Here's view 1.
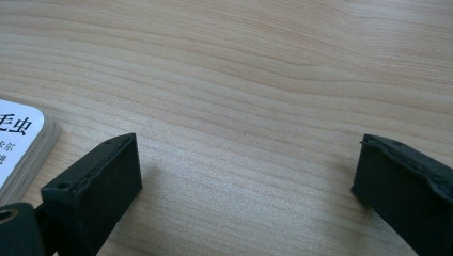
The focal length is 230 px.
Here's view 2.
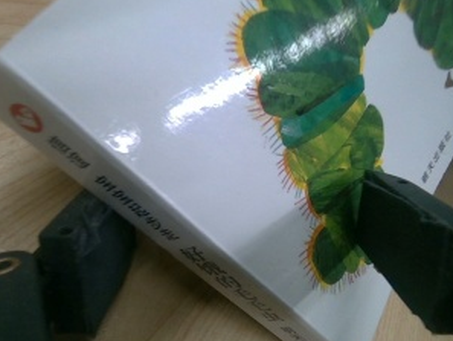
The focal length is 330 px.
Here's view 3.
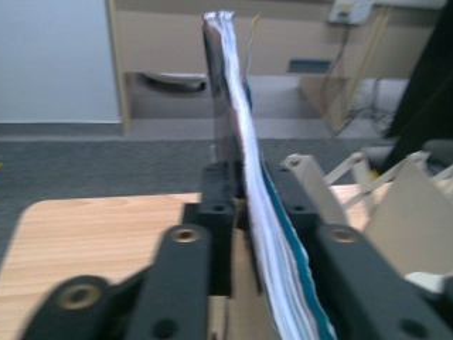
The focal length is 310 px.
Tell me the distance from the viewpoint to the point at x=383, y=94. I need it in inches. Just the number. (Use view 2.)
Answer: 4.1
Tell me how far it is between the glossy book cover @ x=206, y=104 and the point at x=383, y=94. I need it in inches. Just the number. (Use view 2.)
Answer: 2.5
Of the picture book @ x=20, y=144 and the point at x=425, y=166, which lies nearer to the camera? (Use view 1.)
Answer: point at x=425, y=166
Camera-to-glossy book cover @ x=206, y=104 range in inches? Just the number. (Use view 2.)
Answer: 2.7
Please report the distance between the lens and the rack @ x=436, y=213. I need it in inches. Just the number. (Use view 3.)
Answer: 11.3
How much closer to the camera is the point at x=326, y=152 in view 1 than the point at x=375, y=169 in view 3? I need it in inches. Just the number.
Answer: 61.5
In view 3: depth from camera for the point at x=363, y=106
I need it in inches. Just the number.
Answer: 76.3
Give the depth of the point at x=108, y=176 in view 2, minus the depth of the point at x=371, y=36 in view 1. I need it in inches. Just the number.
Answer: -2.8
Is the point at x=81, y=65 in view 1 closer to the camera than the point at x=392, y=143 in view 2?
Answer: No
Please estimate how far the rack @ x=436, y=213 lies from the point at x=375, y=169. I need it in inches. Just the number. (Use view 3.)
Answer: 59.2
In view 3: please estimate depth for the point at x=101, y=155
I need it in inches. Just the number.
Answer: 57.3
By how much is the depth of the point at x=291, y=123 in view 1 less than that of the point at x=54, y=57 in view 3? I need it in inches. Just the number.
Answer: 46.0
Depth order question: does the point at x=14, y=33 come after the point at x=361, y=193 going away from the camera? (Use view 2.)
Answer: Yes
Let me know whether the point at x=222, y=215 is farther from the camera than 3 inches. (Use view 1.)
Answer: Yes
